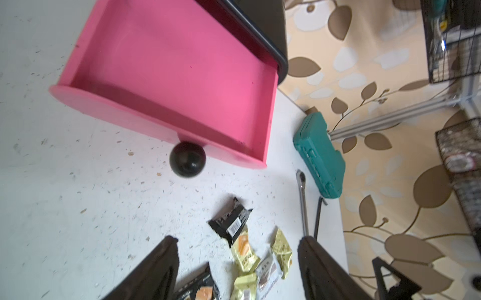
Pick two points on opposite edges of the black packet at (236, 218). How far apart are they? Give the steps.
Actual size ≈ 6.1 cm
Edges: (218, 235), (246, 209)
Apparent size = √((246 - 218)² + (235 - 209)²) = 38 px
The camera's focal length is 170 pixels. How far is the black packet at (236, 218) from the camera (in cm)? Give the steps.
Depth = focal length · actual size / apparent size = 170 · 6.1 / 38 = 27.3 cm
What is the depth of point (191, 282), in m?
0.24
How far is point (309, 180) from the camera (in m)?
0.55
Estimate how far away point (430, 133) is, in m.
0.58
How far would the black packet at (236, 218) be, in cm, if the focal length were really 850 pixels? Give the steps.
Depth = focal length · actual size / apparent size = 850 · 6.1 / 38 = 136.4 cm
